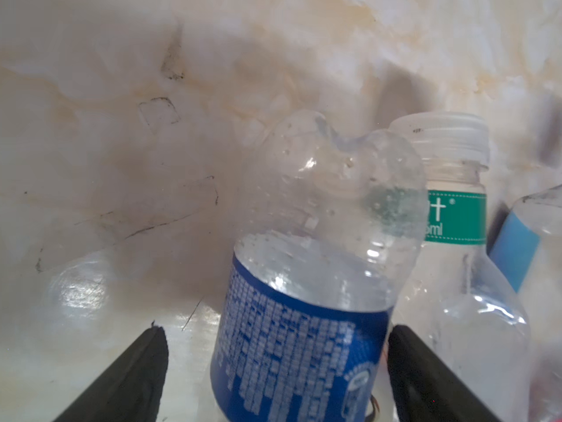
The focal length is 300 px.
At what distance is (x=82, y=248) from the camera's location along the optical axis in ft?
0.37

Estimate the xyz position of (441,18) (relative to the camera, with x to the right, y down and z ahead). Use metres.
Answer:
(0.083, -0.094, 0.146)

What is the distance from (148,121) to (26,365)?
0.313 feet

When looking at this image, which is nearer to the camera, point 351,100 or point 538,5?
point 351,100

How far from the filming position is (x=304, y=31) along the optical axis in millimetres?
124

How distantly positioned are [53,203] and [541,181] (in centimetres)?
26.3

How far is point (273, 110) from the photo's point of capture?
0.414 ft

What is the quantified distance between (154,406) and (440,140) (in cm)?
13.2

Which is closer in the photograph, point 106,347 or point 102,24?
point 102,24

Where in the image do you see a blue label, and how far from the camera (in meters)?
(305, 314), 0.083 meters

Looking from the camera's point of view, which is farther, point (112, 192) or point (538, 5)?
point (538, 5)

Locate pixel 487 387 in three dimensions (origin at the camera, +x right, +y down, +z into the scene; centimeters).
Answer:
(7.6, 6.0, 11.8)

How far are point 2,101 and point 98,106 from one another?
2.9 cm

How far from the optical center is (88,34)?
0.325 ft

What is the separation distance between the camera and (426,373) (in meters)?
0.08

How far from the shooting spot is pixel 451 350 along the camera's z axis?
0.12 metres

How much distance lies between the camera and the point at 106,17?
3.92 inches

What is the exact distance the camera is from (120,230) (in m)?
0.12
